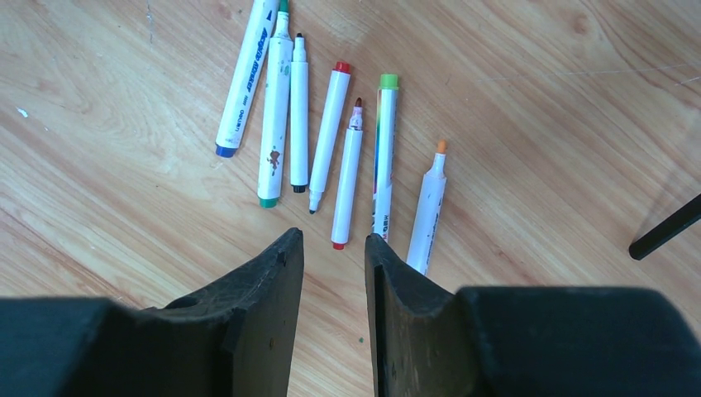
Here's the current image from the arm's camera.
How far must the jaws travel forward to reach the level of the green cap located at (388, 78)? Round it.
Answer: About 0.08 m, forward only.
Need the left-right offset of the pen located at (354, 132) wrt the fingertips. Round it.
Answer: Maybe 0.01 m to the right.
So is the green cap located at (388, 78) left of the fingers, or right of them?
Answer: It's right for the green cap located at (388, 78).
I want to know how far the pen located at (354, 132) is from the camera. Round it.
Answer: 0.19 m or so.
